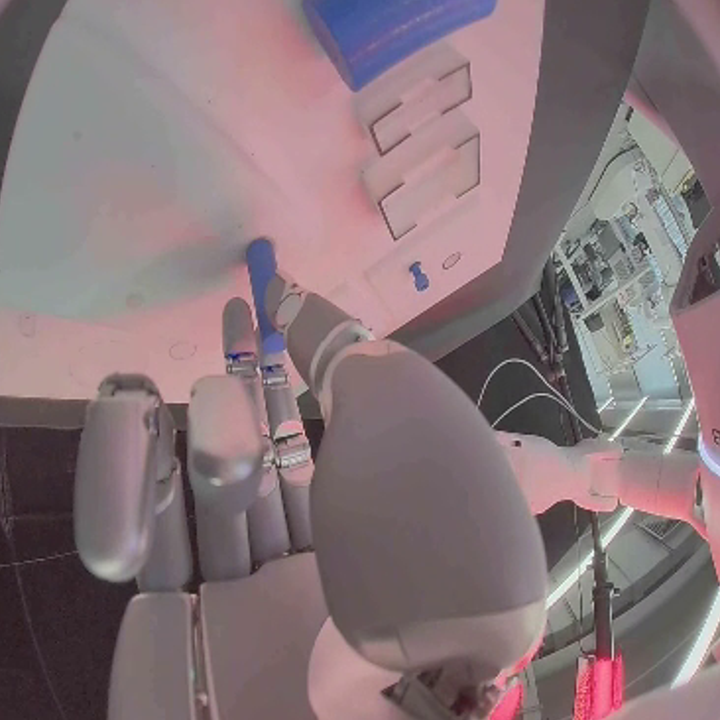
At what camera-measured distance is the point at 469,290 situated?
15.06 inches

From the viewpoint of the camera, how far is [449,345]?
65.7 cm

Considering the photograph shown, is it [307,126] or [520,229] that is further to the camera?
[520,229]

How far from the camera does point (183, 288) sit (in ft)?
0.44

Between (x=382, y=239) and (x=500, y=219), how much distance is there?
14.5cm

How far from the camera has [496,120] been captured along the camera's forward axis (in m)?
0.14

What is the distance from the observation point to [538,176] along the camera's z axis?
0.672ft

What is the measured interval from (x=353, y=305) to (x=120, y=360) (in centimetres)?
20.8

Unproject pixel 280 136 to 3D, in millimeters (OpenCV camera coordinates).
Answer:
(-34, -81, 101)

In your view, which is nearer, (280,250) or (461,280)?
(280,250)

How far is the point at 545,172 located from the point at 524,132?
81mm

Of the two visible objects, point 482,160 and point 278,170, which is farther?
point 482,160

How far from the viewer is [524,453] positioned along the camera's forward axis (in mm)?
389

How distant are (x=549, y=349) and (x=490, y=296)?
1.207 ft

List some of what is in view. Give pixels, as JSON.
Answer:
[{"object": "board", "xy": [130, 140]}, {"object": "peg", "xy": [262, 284]}, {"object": "cylinder", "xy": [402, 2]}]

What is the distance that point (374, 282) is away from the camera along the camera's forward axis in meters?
0.24

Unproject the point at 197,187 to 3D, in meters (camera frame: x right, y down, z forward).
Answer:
(-0.071, -0.065, 0.097)

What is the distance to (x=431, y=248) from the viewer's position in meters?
0.23
